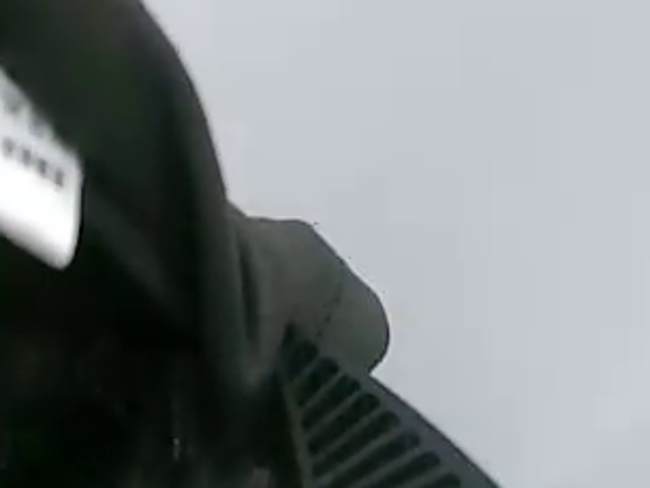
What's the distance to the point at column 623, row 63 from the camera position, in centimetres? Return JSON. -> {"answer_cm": 58.8}
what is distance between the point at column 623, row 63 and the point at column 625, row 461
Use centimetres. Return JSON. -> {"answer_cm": 28.3}
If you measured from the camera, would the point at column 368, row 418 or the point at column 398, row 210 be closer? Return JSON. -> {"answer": "point at column 368, row 418"}
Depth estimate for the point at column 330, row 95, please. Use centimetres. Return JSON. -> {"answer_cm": 58.4}
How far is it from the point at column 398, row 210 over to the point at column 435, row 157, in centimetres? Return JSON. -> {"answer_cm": 4.2}
